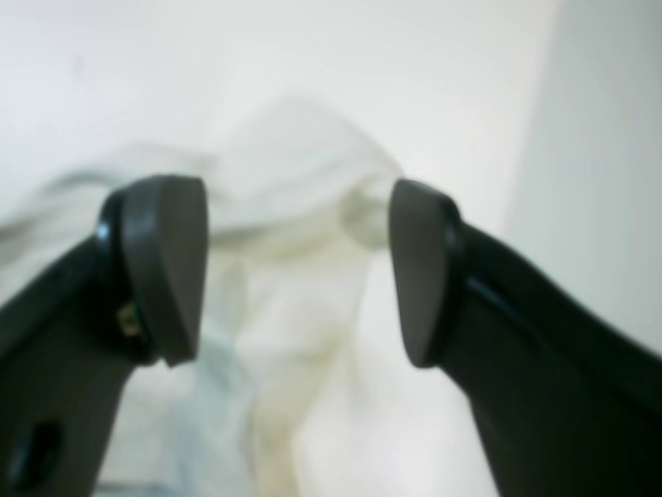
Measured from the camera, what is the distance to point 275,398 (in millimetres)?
206

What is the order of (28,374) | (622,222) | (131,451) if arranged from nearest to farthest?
(28,374) → (131,451) → (622,222)

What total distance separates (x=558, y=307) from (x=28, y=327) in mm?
81

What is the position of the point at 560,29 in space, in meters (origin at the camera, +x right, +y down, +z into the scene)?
(0.132, -0.126, 0.266)

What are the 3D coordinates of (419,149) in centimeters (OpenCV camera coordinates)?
(4.6, -5.2, 23.6)

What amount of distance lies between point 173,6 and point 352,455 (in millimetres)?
232

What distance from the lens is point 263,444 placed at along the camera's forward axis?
0.667 feet

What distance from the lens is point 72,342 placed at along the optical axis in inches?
2.84

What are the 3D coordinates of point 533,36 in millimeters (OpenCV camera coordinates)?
(114, -121, 261)

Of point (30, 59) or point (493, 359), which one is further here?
point (30, 59)

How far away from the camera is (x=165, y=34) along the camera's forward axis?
20.6cm

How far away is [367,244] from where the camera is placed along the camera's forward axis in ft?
0.736

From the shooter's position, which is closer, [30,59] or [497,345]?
[497,345]

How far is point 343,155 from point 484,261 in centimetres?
15.1

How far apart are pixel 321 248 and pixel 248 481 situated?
0.111 meters

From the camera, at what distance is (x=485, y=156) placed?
0.246 meters

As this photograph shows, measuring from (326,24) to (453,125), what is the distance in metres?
0.085

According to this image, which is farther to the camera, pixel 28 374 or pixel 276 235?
pixel 276 235

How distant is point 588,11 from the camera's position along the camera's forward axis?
272 millimetres

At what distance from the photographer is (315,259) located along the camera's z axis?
8.52 inches

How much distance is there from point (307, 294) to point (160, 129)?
0.342 ft

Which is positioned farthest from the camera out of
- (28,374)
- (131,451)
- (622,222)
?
(622,222)

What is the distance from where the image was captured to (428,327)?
92 millimetres
